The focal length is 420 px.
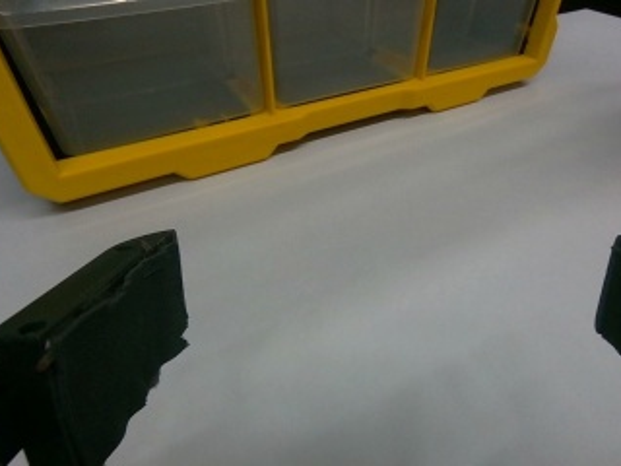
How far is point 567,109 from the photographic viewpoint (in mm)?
325

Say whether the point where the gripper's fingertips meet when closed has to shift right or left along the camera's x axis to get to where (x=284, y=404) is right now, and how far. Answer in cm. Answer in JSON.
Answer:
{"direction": "left", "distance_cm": 3.0}

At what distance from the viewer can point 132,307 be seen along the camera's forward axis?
7.6cm

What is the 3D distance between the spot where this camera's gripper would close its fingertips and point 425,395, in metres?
0.07

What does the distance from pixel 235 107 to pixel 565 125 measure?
0.24 meters

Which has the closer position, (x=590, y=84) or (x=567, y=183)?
(x=567, y=183)

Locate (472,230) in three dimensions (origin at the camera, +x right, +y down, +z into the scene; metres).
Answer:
(0.087, -0.002, 0.219)

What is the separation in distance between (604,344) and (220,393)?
0.508 ft

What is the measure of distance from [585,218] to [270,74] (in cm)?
19.9

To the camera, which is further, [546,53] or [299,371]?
[546,53]

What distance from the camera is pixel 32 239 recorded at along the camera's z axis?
0.22m

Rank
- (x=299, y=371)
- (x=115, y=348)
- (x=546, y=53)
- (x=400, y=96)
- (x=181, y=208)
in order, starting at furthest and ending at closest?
(x=546, y=53)
(x=400, y=96)
(x=181, y=208)
(x=299, y=371)
(x=115, y=348)

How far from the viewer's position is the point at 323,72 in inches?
10.74

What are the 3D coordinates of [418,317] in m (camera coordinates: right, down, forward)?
(0.047, 0.036, 0.178)

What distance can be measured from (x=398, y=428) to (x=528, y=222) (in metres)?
0.14

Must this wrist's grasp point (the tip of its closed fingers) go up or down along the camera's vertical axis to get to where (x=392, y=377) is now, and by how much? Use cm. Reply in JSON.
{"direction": "down", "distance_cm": 4.7}

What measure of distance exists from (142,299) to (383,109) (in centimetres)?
25.7

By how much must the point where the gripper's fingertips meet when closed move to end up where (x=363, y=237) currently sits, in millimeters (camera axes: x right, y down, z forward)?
(7, -5, 105)

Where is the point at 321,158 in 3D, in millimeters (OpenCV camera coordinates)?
(7, -48, 274)

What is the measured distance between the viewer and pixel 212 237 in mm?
219

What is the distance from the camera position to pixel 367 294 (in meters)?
0.19

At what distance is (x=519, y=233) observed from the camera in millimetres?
215

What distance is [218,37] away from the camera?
0.23 meters

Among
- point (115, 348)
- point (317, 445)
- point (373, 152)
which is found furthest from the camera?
point (373, 152)

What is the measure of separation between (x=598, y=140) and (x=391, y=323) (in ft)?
0.77

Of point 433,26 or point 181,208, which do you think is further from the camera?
point 433,26

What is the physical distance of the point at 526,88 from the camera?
35.6 cm
